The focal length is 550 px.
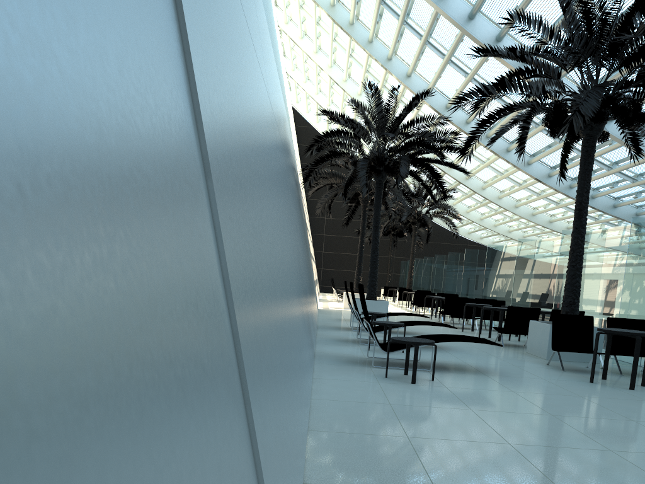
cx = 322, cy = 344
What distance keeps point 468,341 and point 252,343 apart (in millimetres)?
6105

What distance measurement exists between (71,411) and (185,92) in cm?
125

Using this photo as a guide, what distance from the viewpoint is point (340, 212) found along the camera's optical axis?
39934 millimetres

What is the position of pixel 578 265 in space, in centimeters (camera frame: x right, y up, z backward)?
(479, 148, -1026)

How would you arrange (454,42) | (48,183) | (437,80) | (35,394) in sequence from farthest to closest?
(437,80)
(454,42)
(48,183)
(35,394)

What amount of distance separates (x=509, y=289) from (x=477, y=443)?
45.6ft

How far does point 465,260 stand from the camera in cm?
2101

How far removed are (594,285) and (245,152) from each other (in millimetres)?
11037

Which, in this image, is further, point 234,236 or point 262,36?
point 262,36

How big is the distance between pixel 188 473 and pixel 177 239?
20.6 inches

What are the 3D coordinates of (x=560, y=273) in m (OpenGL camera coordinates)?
(5.47, 1.63, -12.62)

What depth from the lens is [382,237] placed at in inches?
1581

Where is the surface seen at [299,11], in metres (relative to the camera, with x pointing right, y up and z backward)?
(-0.99, 14.41, -23.77)

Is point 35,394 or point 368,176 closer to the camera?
point 35,394

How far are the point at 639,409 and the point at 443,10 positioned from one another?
13195mm

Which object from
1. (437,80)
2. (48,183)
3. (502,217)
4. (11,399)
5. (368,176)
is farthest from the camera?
(502,217)

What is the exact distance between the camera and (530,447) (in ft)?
14.2

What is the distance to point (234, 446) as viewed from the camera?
1.53 m

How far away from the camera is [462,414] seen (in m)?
5.28

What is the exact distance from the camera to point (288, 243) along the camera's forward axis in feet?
19.0

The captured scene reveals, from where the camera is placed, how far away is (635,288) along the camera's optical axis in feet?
32.3

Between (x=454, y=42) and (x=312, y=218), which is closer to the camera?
(x=454, y=42)

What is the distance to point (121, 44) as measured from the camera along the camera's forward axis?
1.04m
